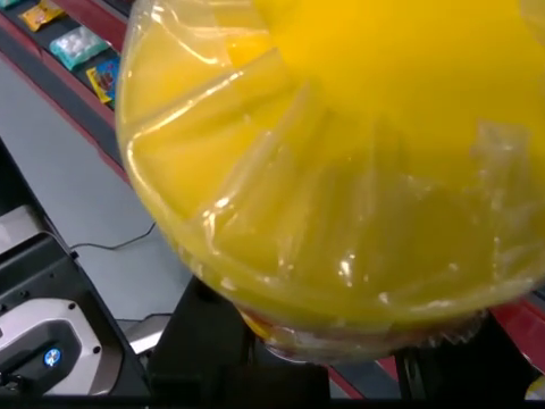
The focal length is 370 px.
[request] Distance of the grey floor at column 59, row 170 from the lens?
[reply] In camera coordinates, the grey floor at column 59, row 170 has a depth of 1463 millimeters.
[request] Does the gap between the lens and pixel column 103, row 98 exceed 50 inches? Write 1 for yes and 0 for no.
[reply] 0
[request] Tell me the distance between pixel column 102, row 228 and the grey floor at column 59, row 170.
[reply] From pixel column 102, row 228 to the grey floor at column 59, row 170 it is 333 millimeters.
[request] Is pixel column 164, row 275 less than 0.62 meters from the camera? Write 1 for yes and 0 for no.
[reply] 0
